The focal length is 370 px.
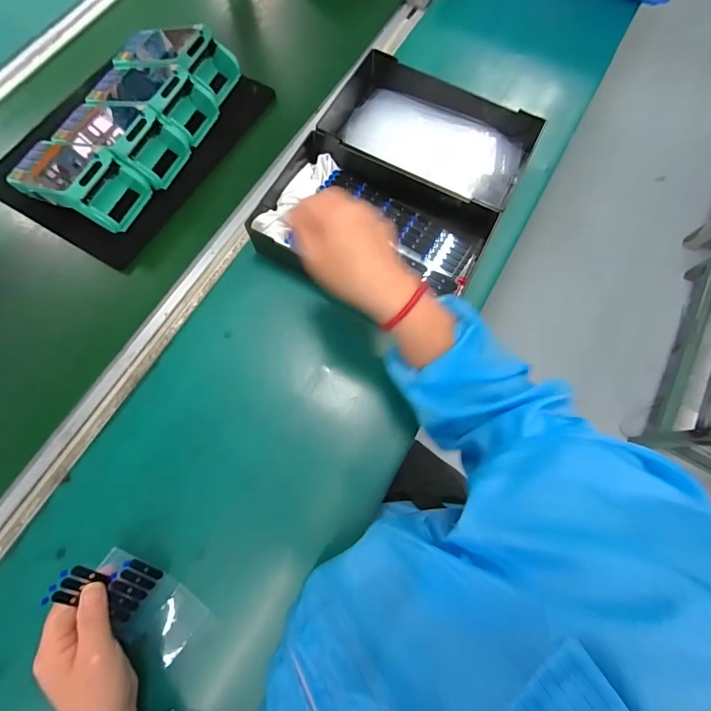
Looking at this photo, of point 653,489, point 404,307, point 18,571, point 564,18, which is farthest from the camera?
point 564,18

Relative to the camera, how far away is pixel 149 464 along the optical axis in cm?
39.4

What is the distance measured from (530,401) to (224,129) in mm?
527

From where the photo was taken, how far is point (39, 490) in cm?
38.0

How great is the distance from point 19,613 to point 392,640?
37.0 centimetres

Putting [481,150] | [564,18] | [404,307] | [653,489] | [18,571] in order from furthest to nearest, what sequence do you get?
[564,18] → [481,150] → [18,571] → [404,307] → [653,489]

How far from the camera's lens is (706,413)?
0.923 m

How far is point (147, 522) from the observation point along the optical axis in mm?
379

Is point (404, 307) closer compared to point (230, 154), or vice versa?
point (404, 307)

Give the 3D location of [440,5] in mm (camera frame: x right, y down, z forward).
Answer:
(145, -596, 625)

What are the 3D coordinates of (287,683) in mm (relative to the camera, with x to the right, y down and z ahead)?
(-46, 222, 248)

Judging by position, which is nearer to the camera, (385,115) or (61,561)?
(61,561)

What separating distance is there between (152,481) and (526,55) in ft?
2.692

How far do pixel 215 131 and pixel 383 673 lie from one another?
2.023ft

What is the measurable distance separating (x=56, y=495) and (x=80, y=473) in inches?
1.11

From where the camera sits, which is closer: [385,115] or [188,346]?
[188,346]

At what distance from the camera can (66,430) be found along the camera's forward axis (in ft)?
1.311

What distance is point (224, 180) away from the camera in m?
0.509

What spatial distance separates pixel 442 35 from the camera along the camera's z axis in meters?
0.605

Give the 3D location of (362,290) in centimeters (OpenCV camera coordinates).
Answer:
(0.6, -5.2, 29.4)

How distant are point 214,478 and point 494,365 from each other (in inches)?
12.41

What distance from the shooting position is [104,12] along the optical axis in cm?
62.8

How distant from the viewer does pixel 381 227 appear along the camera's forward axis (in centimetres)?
29.7
